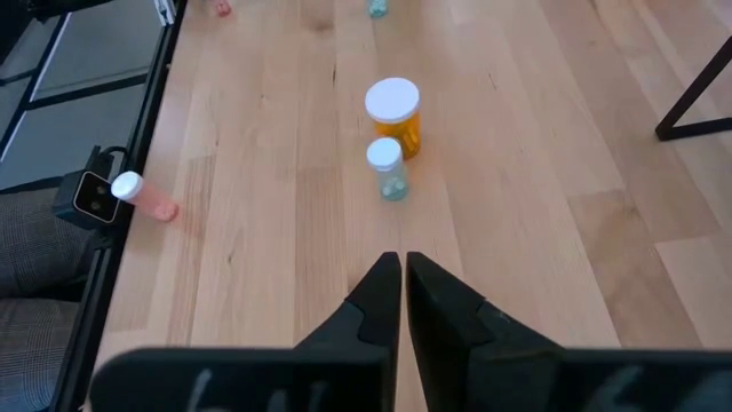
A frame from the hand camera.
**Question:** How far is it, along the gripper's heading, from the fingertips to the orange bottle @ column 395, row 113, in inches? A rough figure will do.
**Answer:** 8 inches from the fingertips.

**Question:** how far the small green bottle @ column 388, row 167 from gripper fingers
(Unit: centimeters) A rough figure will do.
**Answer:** I'd put it at 18 centimeters.

